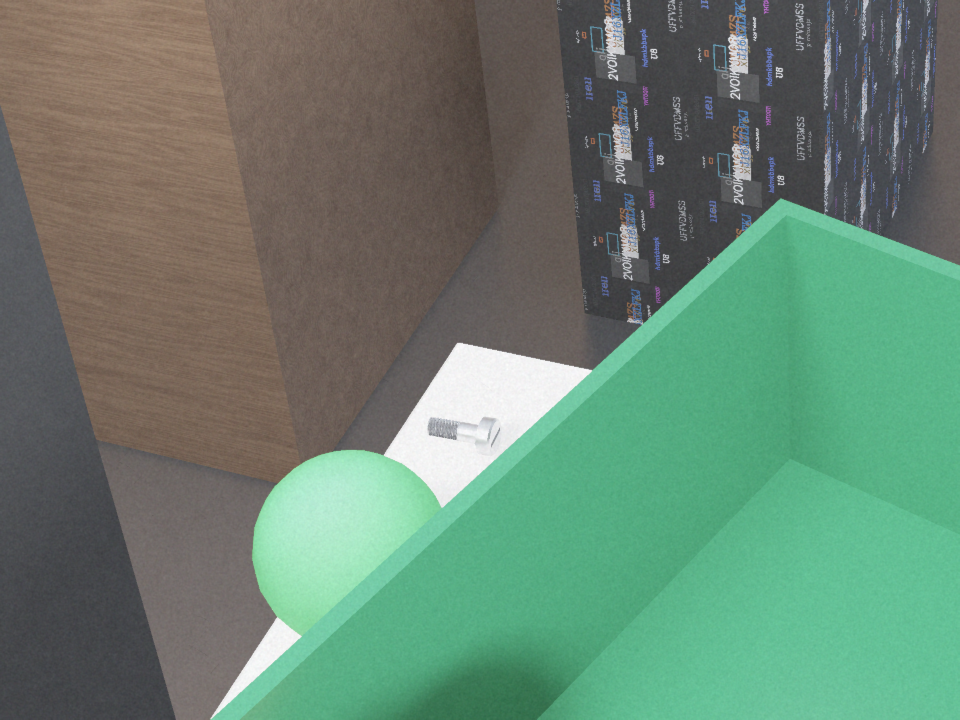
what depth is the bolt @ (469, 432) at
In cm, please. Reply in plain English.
From the lens, the bolt @ (469, 432) is about 88.1 cm away.

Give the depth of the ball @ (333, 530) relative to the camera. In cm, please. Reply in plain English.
From the lens, the ball @ (333, 530) is about 76.8 cm away.

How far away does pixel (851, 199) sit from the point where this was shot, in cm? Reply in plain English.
The photo places pixel (851, 199) at a depth of 227.0 cm.

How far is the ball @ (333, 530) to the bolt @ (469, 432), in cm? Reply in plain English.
From the ball @ (333, 530) to the bolt @ (469, 432) it is 12.5 cm.

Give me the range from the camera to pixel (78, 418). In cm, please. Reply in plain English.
Pixel (78, 418) is at a depth of 108.9 cm.

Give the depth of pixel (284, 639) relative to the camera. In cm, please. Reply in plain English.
The camera is separated from pixel (284, 639) by 82.1 cm.

